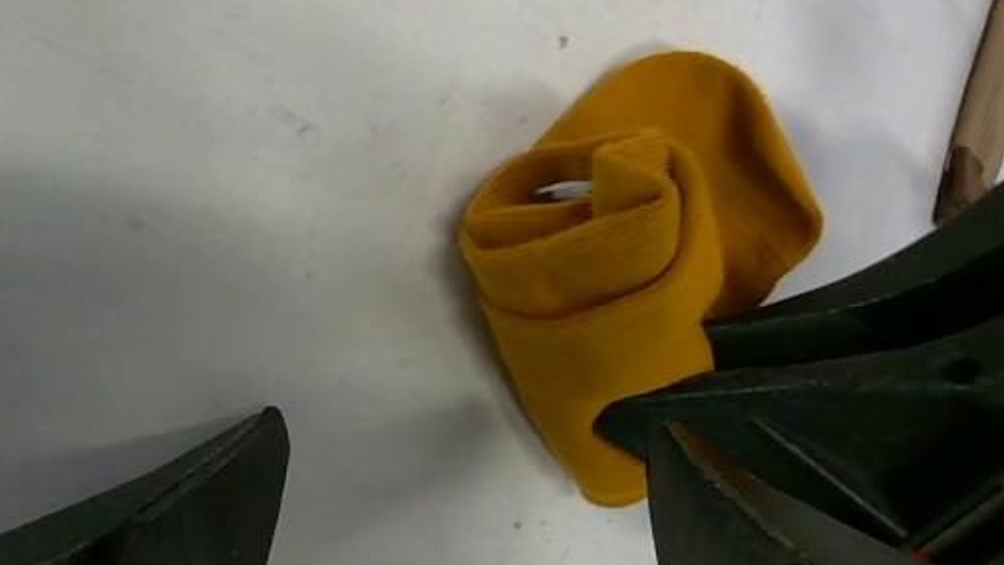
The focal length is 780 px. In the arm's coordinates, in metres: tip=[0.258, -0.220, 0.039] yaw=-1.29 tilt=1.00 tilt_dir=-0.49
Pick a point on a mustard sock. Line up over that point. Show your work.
Mustard sock: at (601, 283)
Going straight down, the gripper lands at: (367, 402)
Gap right in the image: about 0.032 m
Gap up in the image: about 0.026 m
Image right, in the arm's axes = (cos(yaw), sin(yaw)) = (cos(-1.29), sin(-1.29)) = (0.277, -0.961)
Image up, in the arm's axes = (-sin(yaw), cos(yaw)) = (0.961, 0.277)
Move = gap right * image right + gap up * image up = 0.032 * (0.277, -0.961) + 0.026 * (0.961, 0.277) = (0.034, -0.024) m
Target = tip + move = (0.258, -0.220) + (0.034, -0.024) = (0.292, -0.244) m
Distance to move = sqrt(0.034^2 + (-0.024)^2) = 0.042 m
Lined up before moving (within 0.02 m)? 0.042 >= 0.02, so no
